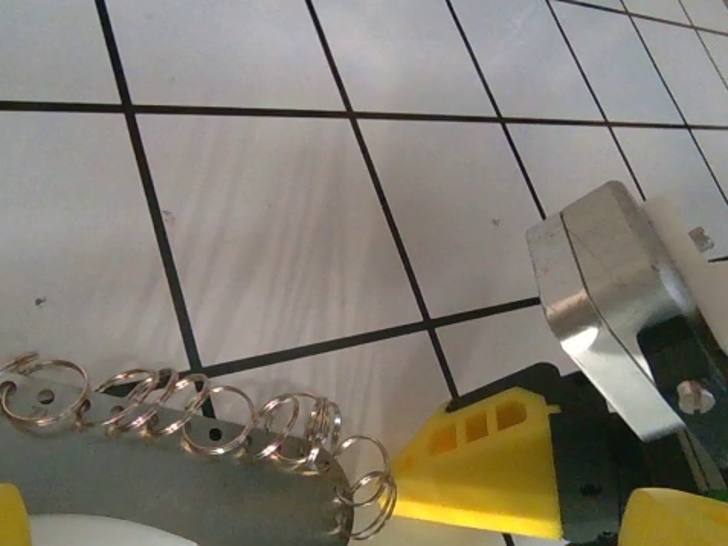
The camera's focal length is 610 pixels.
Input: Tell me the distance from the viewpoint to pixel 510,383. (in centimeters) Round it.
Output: 19 cm
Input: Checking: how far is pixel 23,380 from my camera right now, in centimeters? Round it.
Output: 16 cm
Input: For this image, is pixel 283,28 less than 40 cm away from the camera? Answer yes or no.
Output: yes
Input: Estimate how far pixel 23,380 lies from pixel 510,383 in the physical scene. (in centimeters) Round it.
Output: 14 cm
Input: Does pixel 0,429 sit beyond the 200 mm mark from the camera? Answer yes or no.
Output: no
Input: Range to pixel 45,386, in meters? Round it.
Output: 0.16 m
